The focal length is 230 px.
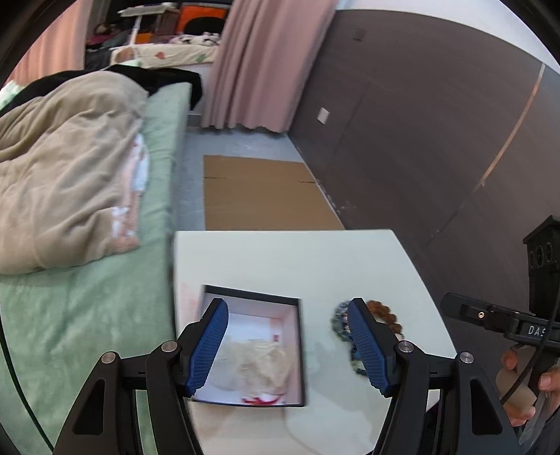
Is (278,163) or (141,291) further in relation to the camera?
(278,163)

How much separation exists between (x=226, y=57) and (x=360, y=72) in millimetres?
821

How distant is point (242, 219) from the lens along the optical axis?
100.8 centimetres

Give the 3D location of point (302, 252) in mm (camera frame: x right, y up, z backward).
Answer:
(37, -40, -361)

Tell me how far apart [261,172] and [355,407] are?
1.26 metres

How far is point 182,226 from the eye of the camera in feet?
2.91

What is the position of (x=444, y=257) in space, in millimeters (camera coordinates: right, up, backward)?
(571, -95, -624)

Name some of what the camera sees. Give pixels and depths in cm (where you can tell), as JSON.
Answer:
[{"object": "beige quilt", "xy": [65, 164]}, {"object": "green bed", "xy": [84, 318]}, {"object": "dark wall", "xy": [412, 135], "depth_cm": 73.5}, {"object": "black open box", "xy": [298, 354], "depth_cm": 19.4}, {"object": "white table", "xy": [285, 259], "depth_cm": 34.0}]

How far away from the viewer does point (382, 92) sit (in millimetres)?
851

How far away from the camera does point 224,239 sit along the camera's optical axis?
33.3 cm

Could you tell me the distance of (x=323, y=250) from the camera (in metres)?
0.38

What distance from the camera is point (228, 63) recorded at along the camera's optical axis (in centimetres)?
113.6

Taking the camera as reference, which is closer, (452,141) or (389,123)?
(452,141)

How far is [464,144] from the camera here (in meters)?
0.53

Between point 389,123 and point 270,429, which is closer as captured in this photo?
point 270,429

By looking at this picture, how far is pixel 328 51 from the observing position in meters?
1.18

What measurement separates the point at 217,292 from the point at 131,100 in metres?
0.58

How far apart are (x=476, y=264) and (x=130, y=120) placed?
3.508 ft
